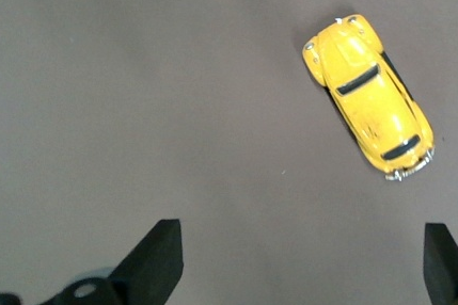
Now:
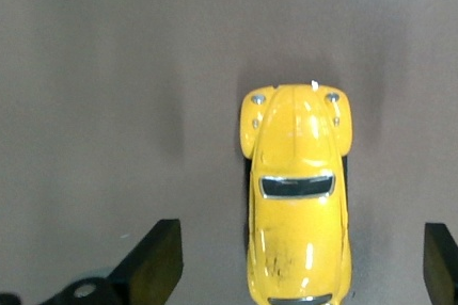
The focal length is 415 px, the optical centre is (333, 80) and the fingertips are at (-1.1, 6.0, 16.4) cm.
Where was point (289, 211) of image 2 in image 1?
[361, 96]
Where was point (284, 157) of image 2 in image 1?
[342, 69]
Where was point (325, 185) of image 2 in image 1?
[374, 70]
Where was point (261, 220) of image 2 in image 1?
[348, 110]
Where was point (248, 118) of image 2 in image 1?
[310, 61]
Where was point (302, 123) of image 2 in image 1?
[343, 46]
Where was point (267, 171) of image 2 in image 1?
[337, 83]
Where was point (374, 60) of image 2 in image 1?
out of view
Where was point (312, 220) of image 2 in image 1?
[377, 94]
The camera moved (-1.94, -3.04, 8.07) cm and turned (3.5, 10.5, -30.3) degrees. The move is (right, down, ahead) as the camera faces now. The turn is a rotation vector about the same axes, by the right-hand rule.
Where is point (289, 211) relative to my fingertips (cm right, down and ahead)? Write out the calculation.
Same point in image 1: (361, 96)
Lens distortion: small
With the camera's turn undone = (361, 96) rotated by (-3.5, -10.5, 30.3) degrees = (269, 113)
Shift in y = 113 - 211 = -98 px
Pixels from centre = 113 - 80 = 33 px
Depth = (focal length * move down - pixels from centre * move ahead) / shift = (415 * (-3.04) - 33 * 8.07) / (-98) = (-1261.6 - 266.31) / (-98) = -1527.91 / (-98) = 15.6 cm
Right of the camera = (x - centre x) * depth / focal length = (289 - 333) * 15.6 / 415 = -1.7 cm
Down from the camera = (y - centre y) * depth / focal length = (211 - 80) * 15.6 / 415 = 4.9 cm
From the fingertips = (right, down, depth) - fingertips = (-1.7, 4.9, 15.6) - (-1.1, 6.0, 16.4) = (-0.6, -1.1, -0.8) cm
Would the fingertips close on that exact spot? maybe
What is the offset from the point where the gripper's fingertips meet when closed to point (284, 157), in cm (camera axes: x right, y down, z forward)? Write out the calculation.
Same point in image 1: (342, 69)
Lens distortion: small
With the camera's turn undone = (342, 69) rotated by (-3.5, -10.5, 30.3) degrees = (267, 80)
Shift in y = 80 - 157 = -77 px
Pixels from centre = 80 - 80 = 0 px
Depth = (focal length * move down - pixels from centre * move ahead) / shift = (415 * (-3.04) - 0 * 8.07) / (-77) = (-1261.6 - 0) / (-77) = -1261.6 / (-77) = 16.4 cm
Right of the camera = (x - centre x) * depth / focal length = (284 - 333) * 16.4 / 415 = -1.9 cm
Down from the camera = (y - centre y) * depth / focal length = (157 - 80) * 16.4 / 415 = 3.0 cm
From the fingertips = (right, down, depth) - fingertips = (-1.9, 3.0, 16.4) - (-1.1, 6.0, 16.4) = (-0.8, -3.0, 0.0) cm
Would the fingertips close on that exact spot? no
